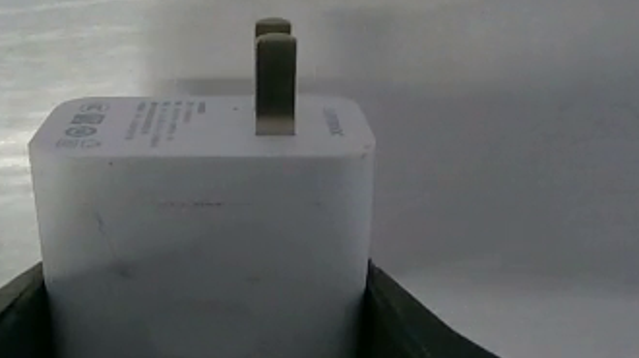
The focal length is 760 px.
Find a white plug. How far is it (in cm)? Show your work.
Pixel: (206, 219)
Edges: (41, 232), (368, 232)
Size in pixels = 368 − 41 = 327 px
Actual size ≈ 5.2 cm
Depth = focal length × actual size ÷ size in pixels = 760 × 5.2 ÷ 327 = 12.1 cm
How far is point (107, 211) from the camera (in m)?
0.118
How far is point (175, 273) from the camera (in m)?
0.122
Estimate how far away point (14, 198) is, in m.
0.177
